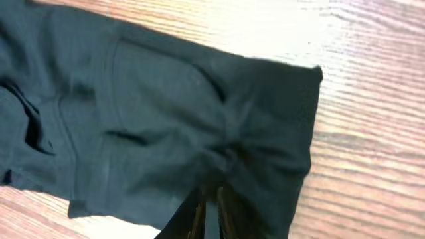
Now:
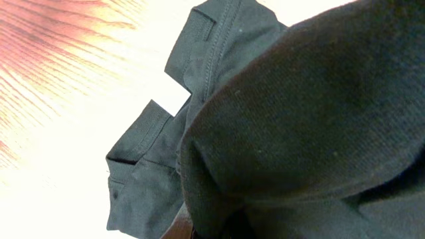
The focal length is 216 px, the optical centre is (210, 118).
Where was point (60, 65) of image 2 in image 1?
out of view
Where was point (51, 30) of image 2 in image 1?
out of view
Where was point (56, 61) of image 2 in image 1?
out of view
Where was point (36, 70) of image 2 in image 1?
out of view
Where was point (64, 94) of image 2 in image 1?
out of view
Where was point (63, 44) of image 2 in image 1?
out of view
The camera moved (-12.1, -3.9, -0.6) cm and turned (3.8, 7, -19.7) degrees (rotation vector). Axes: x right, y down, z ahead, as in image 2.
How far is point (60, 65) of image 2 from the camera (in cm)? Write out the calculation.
In image 1: out of view, so can't triangulate
Depth ≈ 23.4 cm
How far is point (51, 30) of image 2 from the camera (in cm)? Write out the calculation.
In image 1: out of view, so can't triangulate
Depth ≈ 23.6 cm
